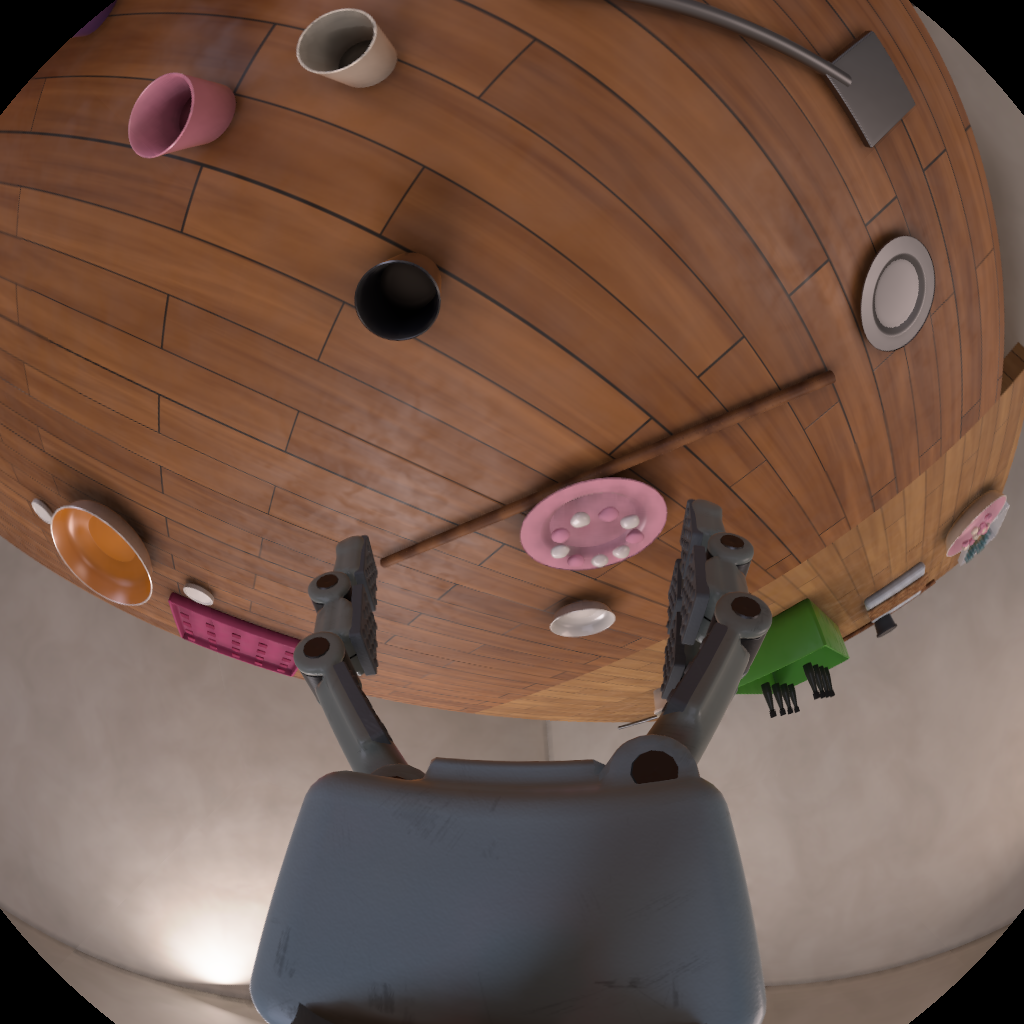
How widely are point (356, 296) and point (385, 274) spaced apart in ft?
0.140

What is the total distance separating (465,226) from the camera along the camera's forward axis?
21.7cm

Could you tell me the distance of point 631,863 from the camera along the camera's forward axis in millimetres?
34

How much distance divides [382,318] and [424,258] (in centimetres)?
5.1

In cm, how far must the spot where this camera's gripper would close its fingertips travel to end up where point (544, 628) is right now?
59.1

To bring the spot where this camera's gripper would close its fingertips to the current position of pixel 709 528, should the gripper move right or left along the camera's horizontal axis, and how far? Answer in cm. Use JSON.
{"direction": "right", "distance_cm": 5.7}

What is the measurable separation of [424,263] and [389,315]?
0.050 metres

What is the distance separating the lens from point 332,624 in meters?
0.101

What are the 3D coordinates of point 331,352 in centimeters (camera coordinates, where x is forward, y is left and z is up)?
(28.2, 15.0, 13.2)

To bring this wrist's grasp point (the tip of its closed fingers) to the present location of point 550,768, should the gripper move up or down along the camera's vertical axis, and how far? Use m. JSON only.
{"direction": "down", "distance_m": 0.025}

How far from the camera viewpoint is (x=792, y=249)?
211 millimetres

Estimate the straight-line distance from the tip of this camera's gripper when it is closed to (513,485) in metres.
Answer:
0.272

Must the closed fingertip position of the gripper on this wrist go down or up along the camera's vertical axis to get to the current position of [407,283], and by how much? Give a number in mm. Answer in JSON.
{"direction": "up", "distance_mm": 178}

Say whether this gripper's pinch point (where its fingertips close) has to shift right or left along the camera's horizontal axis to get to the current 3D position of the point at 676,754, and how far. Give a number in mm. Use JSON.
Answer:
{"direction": "right", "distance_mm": 22}

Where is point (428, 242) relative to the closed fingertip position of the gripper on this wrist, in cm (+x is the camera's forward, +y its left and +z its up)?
(7.9, 6.3, 20.4)

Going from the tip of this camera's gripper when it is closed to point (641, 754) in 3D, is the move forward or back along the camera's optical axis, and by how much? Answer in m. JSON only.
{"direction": "back", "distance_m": 0.094}

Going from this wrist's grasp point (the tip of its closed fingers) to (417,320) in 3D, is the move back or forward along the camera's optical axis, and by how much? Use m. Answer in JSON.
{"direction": "forward", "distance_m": 0.098}

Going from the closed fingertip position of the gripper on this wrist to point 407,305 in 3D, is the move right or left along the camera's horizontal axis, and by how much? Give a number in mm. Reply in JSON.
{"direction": "left", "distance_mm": 81}

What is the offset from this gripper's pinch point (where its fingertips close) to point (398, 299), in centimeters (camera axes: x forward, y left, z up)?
(10.2, 8.7, 17.0)

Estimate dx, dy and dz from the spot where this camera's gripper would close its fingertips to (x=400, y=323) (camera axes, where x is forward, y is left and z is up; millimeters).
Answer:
(98, 82, 147)
